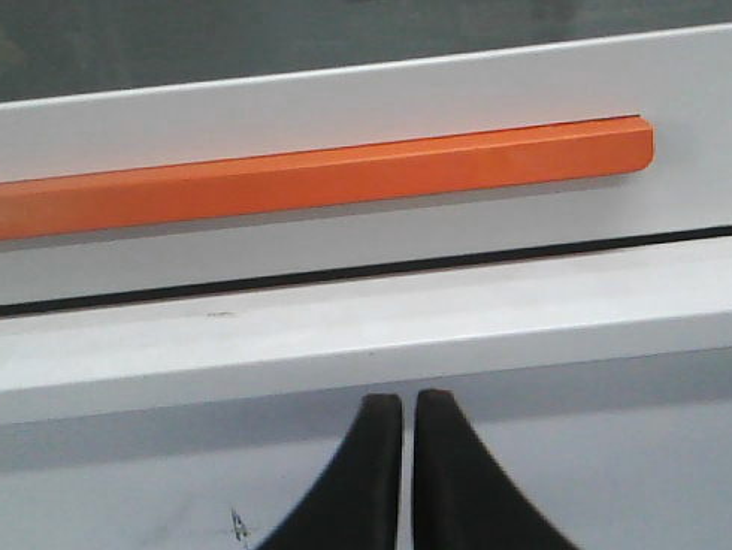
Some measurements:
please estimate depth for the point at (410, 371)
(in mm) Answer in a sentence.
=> Measured from the camera, the point at (410, 371) is 346 millimetres away.
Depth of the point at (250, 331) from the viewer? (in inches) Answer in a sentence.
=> From the lens, the point at (250, 331) is about 14.1 inches away.
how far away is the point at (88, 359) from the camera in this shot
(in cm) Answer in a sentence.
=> The depth of the point at (88, 359) is 35.3 centimetres.
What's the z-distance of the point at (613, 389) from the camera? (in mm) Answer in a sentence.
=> From the viewpoint of this photo, the point at (613, 389) is 360 millimetres away.
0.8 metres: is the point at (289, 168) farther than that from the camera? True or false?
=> false
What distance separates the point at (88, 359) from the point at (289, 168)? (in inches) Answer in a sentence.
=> The distance of the point at (88, 359) from the point at (289, 168) is about 5.1 inches.
